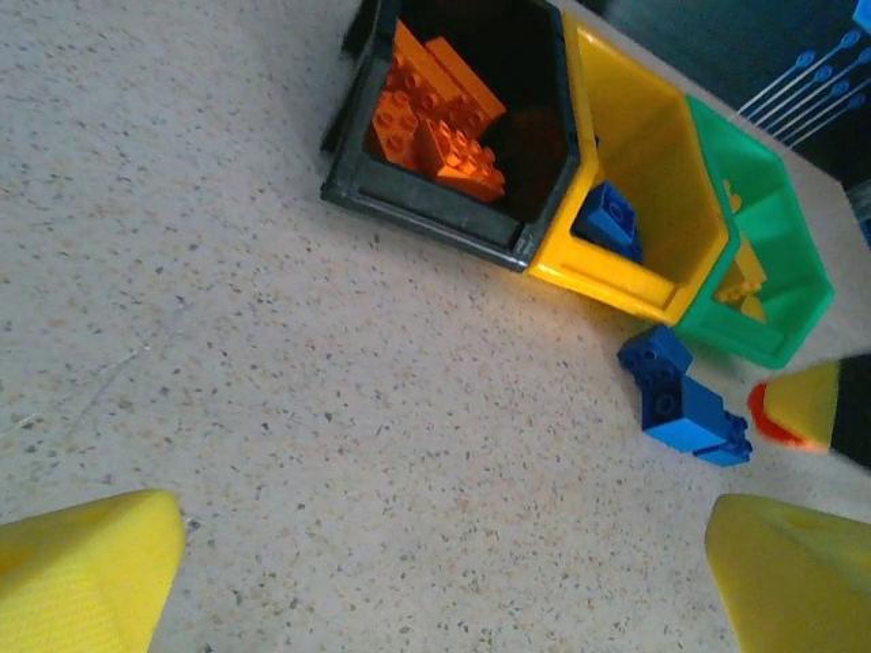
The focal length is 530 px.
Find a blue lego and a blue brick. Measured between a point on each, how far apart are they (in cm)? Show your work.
Blue lego: pixel (655, 357), depth ≈ 32.9 cm
Blue brick: pixel (682, 414), depth ≈ 31.1 cm
Gap across the image ≈ 3.4 cm
Depth gap = 32.9 − 31.1 = 1.8 cm
Distance = √(gap across the image² + depth gap²) = √(3.4² + 1.8²) = 3.8 cm
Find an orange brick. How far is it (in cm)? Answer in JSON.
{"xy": [455, 159], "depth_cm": 27.2}
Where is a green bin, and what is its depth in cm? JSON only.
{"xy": [796, 293], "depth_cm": 39.3}
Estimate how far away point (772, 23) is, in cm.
58.0
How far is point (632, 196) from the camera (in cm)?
40.2
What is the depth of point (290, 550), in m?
0.204
